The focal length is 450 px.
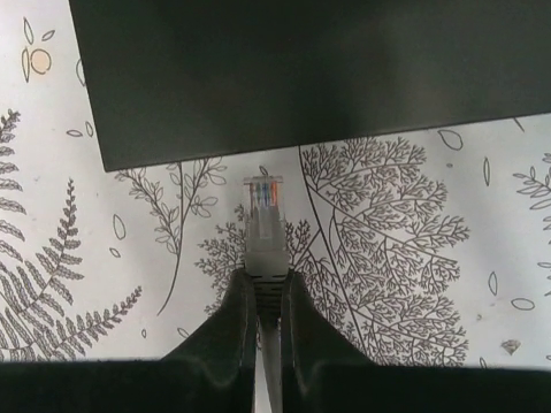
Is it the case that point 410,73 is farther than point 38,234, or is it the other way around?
point 38,234

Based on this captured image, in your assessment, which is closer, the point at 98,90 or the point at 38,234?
the point at 98,90

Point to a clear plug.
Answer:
(265, 224)

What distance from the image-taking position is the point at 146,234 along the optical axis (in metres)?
0.153

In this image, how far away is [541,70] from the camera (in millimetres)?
111

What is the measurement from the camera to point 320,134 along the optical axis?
0.387ft

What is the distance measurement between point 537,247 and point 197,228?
11.0 cm

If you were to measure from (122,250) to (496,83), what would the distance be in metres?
0.124

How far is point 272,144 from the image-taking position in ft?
0.394

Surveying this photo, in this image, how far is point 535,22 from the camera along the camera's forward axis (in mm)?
109

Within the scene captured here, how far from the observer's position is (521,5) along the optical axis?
10.9cm

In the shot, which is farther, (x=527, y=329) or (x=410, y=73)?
(x=527, y=329)

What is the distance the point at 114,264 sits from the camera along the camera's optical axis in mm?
156

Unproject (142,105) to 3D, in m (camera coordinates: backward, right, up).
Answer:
(-0.122, -0.036, 0.027)

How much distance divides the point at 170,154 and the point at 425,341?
10.3 centimetres

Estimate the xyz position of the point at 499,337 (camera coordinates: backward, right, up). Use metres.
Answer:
(-0.148, 0.075, -0.044)

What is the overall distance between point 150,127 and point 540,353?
144 mm

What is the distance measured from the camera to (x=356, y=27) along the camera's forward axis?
0.371 ft
